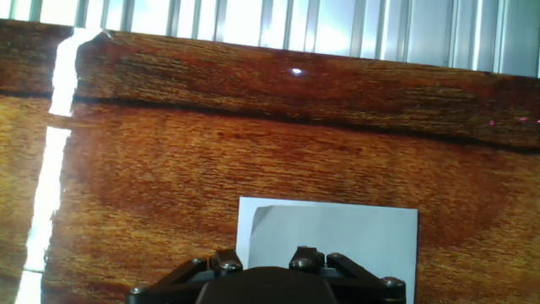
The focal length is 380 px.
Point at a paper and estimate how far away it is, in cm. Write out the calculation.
Position in the image: (368, 232)
Opposite edges: (237, 242), (415, 256)
Size in the image = √((415 - 237)² + (256 - 242)²) = 179 px
Real size ≈ 14.9 cm
Depth = focal length × real size / size in the image = 380 × 14.9 / 179 = 31.6 cm
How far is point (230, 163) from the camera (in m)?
0.324
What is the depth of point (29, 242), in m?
0.321
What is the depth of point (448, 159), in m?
0.324
